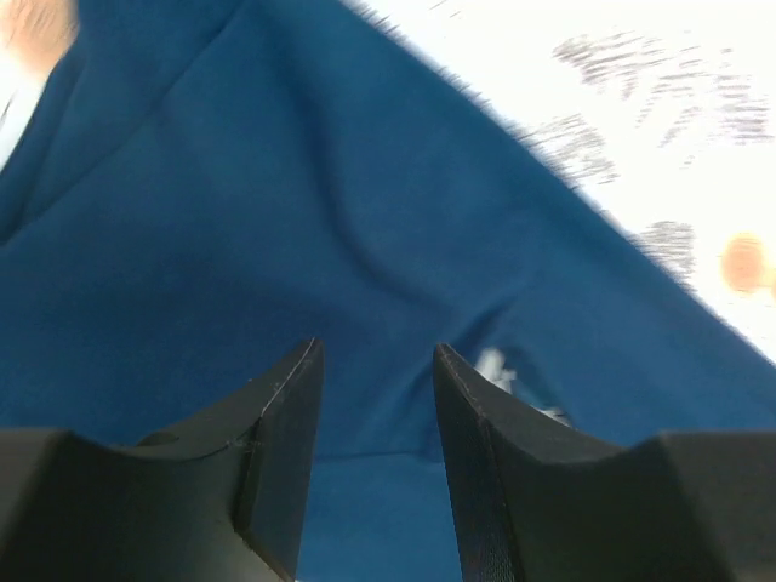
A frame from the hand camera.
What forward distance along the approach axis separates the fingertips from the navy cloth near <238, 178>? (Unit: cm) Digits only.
7.8
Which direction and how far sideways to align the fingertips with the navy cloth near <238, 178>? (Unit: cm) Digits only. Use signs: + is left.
5.6
